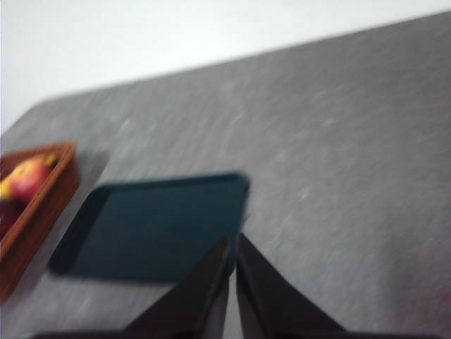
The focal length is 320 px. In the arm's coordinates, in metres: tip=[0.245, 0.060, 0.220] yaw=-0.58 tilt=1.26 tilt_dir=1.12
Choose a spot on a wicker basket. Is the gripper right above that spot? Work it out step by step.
Wicker basket: at (19, 244)
Where the gripper would land: below the image
Gap right in the image ≈ -0.363 m
Gap up in the image ≈ 0.190 m
Image right, in the arm's axes = (cos(yaw), sin(yaw)) = (cos(-0.58), sin(-0.58)) = (0.836, -0.548)
Image up, in the arm's axes = (-sin(yaw), cos(yaw)) = (0.548, 0.836)
Move = gap right · image right + gap up · image up = -0.363 · (0.836, -0.548) + 0.190 · (0.548, 0.836) = (-0.199, 0.358) m
Goal = tip + move = (0.245, 0.060) + (-0.199, 0.358) = (0.046, 0.418) m
Distance to move = √((-0.199)² + 0.358²) = 0.410 m
Lined up (within 0.02 m)? 0.410 ≥ 0.02, so no
